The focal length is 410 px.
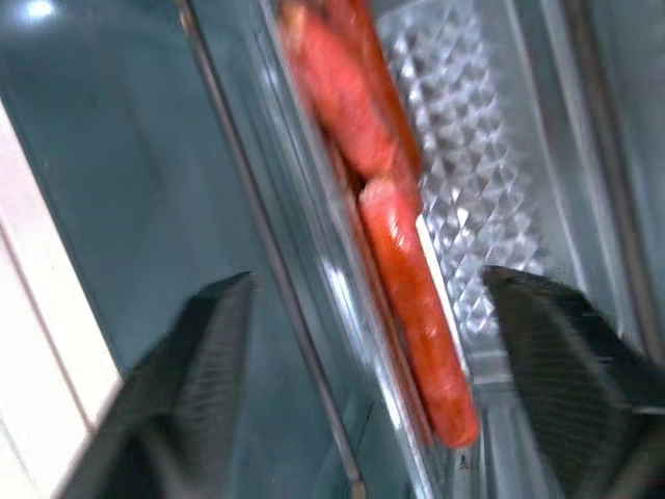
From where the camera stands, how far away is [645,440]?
55 mm

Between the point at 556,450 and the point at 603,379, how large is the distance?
0.020 meters

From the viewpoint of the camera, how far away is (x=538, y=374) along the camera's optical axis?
77 mm

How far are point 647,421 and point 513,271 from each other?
0.043 meters

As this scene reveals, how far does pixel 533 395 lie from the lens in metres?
0.080

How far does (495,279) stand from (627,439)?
1.84 inches

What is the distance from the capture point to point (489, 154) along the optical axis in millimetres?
250

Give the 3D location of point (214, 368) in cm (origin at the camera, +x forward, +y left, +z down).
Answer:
(6.9, 1.9, 2.0)

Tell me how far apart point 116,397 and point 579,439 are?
2.91 inches

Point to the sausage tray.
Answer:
(457,197)

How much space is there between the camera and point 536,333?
0.077 meters

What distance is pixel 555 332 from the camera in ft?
0.232

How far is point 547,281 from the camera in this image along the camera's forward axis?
0.270ft

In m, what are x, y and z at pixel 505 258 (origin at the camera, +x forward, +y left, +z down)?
(0.262, -0.115, 0.006)

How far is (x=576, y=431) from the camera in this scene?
6.6 cm
